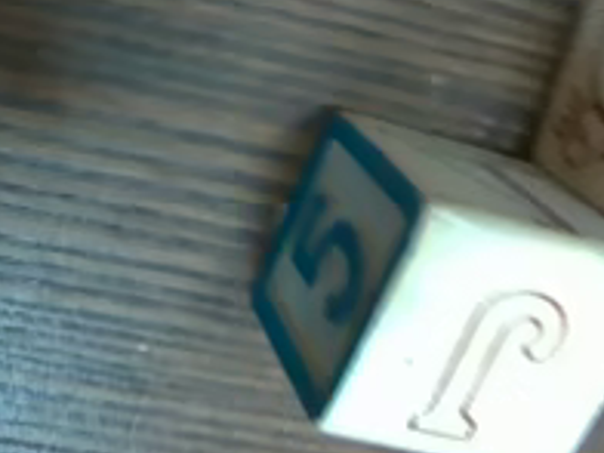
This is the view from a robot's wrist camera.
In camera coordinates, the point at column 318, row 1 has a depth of 12.5 cm.
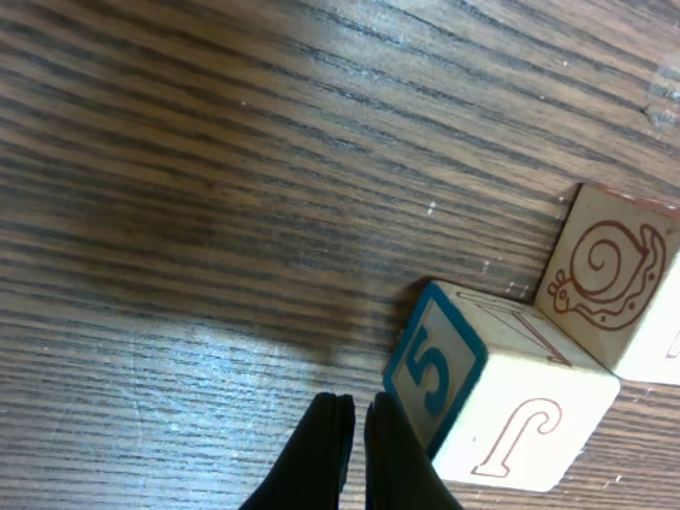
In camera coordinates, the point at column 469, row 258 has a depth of 10.3 cm.
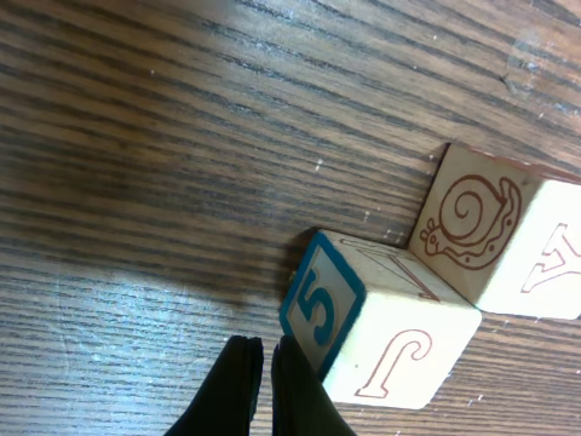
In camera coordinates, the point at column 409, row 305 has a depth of 8.1 cm.
